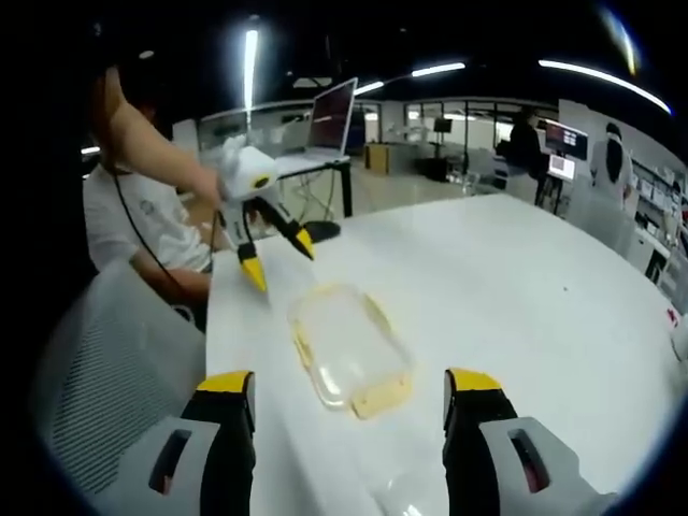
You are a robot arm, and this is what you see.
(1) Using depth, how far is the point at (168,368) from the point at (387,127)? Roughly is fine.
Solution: About 207 inches.
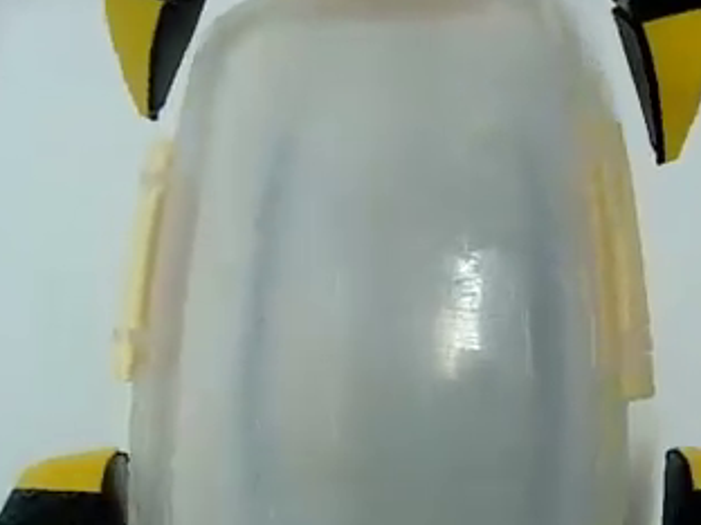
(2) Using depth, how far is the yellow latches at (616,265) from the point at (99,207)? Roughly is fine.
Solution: About 9 inches.
